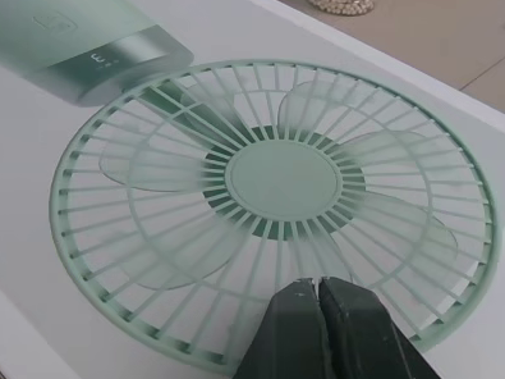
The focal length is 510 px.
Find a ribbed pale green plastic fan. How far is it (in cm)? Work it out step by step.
Position in the image: (225, 182)
Endpoints: (55, 238), (486, 184)
Span in the image = sqrt((486 - 55)^2 + (238 - 184)^2) = 434 px
True span: about 10.8 cm
Distance = focal length * true span / span in the image = 510 * 10.8 / 434 = 12.7 cm
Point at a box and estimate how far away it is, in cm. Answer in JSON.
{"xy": [132, 144], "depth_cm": 13.4}
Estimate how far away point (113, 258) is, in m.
0.111
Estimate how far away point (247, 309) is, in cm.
10.6
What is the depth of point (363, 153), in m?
0.141
